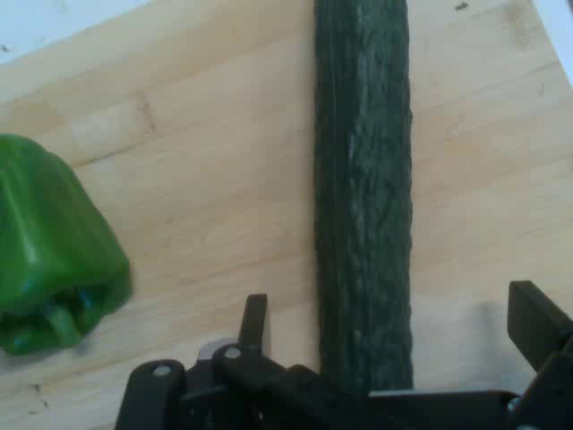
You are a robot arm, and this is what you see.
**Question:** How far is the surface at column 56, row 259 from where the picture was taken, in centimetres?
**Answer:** 19.8 cm

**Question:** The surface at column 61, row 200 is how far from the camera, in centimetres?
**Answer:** 21.9 cm

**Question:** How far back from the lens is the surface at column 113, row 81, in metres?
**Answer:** 0.269 m

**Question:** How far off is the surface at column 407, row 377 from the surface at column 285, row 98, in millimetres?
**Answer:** 132 mm

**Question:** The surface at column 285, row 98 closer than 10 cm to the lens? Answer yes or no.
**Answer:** no

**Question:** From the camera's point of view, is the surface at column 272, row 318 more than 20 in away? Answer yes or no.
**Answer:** no

